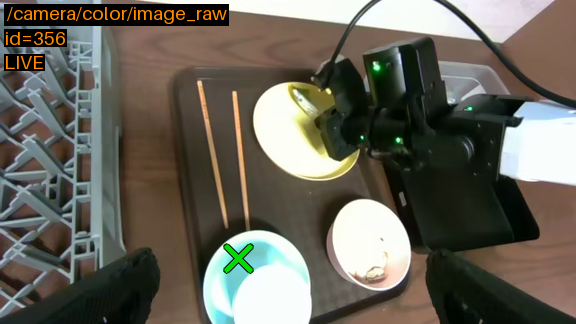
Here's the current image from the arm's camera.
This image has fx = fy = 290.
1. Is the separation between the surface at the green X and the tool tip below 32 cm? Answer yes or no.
yes
